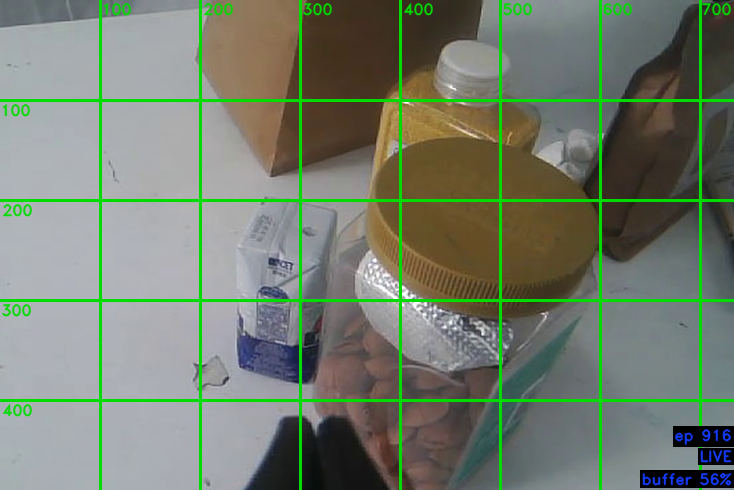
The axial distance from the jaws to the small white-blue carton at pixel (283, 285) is 20.6 centimetres.
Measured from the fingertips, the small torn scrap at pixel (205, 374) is 27.0 centimetres away.
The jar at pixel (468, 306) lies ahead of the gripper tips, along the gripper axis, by 12.6 centimetres.
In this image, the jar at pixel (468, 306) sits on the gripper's right.
